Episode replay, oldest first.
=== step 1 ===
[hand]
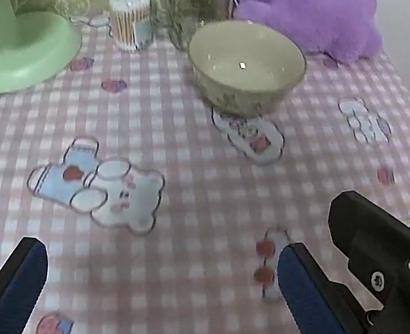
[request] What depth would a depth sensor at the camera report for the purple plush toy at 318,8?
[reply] About 16.6 in
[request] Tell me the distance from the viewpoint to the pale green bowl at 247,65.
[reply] About 15.7 in
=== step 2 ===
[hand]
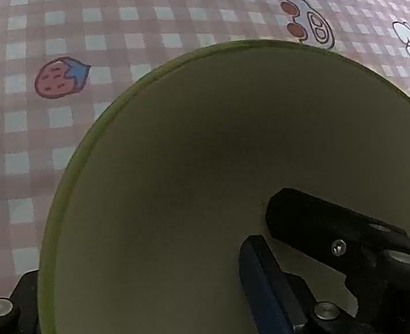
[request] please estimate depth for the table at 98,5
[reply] About 8.2 in
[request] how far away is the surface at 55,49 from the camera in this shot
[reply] About 7.3 in
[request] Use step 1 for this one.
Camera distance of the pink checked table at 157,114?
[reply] About 15.3 in
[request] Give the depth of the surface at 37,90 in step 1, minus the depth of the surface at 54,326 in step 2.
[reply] 13.2 in
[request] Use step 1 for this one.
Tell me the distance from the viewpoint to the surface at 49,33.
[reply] About 17.0 in
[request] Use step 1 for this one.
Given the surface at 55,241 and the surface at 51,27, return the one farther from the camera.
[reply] The surface at 51,27
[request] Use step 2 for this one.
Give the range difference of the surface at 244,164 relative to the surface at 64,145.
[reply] About -1.9 in
